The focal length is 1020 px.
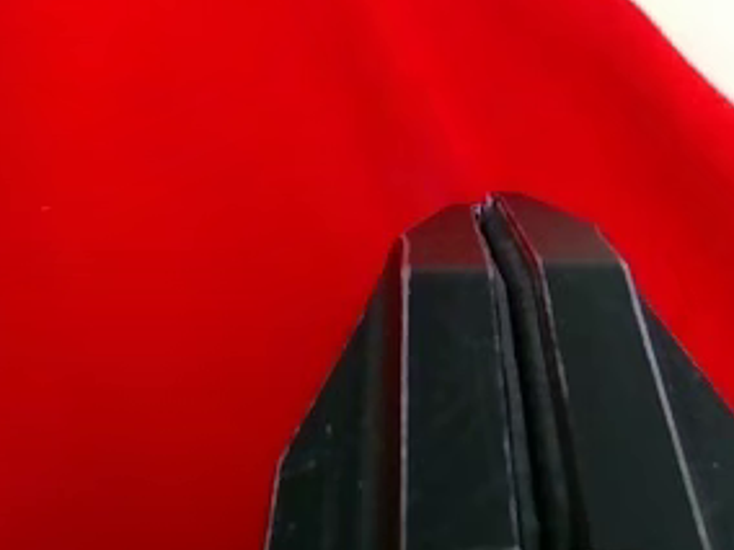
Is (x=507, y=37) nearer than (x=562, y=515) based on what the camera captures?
No

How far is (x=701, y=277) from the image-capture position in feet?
0.337

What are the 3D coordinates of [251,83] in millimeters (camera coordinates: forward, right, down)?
(117, -13, -22)

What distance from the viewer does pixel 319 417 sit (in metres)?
0.069

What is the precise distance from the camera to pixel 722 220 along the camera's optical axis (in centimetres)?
10.4

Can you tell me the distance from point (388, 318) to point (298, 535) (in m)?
0.017

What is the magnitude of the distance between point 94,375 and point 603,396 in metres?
0.051

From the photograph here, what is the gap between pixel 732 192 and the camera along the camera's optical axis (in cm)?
10.6

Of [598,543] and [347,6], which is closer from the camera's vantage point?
[598,543]

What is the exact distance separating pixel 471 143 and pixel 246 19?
0.032 m

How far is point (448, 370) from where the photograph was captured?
6.4 centimetres

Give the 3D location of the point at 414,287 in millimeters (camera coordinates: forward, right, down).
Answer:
(70, 3, 1)

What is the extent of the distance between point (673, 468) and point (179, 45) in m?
0.082

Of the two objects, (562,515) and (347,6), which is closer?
(562,515)

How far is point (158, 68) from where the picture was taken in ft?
0.385

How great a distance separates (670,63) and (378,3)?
3.6 centimetres

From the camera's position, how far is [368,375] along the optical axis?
0.068m

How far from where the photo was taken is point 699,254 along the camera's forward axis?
104 millimetres

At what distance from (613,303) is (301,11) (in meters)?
0.069

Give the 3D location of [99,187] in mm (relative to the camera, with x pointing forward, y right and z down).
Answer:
(108, -28, -9)

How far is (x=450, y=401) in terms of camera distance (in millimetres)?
62
